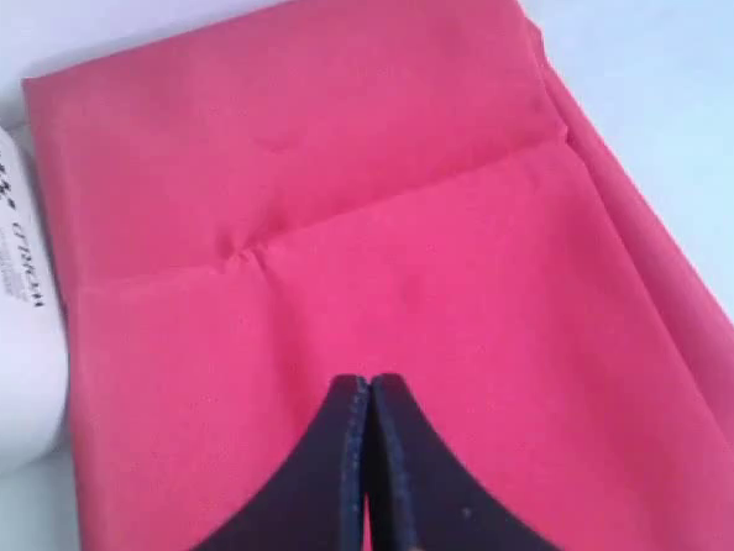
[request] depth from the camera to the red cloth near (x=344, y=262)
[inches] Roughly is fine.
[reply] 14 in.
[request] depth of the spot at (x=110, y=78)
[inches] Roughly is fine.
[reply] 15 in.
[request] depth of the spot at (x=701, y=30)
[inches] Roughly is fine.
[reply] 15 in.
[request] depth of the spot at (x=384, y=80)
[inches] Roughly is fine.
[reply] 15 in.
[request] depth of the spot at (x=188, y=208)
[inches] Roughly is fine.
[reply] 15 in.
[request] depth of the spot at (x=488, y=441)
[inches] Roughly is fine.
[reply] 13 in.
